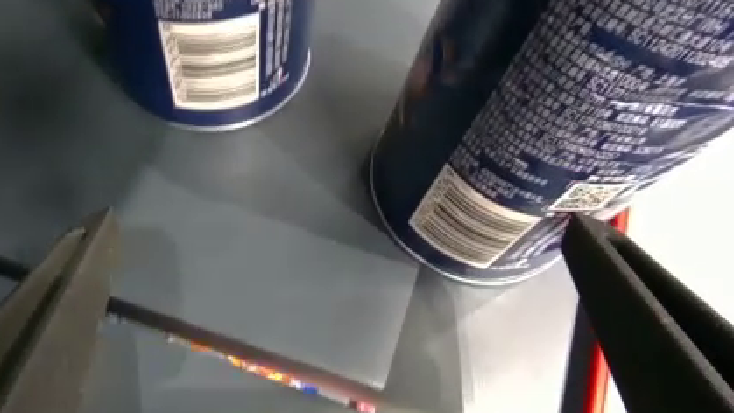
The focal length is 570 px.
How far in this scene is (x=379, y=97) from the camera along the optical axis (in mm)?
198

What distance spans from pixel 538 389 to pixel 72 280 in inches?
5.02

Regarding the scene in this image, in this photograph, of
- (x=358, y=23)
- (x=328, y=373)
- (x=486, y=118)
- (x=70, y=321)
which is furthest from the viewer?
(x=358, y=23)

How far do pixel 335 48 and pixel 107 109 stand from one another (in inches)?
3.11

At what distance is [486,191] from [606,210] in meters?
0.026

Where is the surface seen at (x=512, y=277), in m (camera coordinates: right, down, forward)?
(0.042, 0.021, 0.172)

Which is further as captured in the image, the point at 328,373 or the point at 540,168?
the point at 328,373

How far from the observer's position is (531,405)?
162mm

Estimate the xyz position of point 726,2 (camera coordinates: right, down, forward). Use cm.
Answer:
(4.7, -2.7, 8.5)

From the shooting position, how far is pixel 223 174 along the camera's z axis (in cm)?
17.6

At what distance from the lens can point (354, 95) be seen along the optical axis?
0.644ft

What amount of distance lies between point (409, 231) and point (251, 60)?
0.064 meters

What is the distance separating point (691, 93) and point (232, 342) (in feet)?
0.385

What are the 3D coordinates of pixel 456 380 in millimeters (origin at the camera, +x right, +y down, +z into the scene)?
(25, 49, 160)

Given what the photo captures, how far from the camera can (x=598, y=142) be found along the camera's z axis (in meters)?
0.114

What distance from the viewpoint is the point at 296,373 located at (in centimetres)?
15.3

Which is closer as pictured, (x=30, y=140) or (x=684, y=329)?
(x=684, y=329)

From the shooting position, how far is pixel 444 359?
0.162 meters

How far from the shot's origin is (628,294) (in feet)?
0.365

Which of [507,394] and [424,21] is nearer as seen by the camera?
[507,394]

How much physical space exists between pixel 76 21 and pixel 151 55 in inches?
2.42

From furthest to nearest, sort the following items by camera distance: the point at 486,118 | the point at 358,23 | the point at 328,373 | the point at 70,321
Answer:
1. the point at 358,23
2. the point at 328,373
3. the point at 486,118
4. the point at 70,321

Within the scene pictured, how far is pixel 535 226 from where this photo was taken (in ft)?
0.462
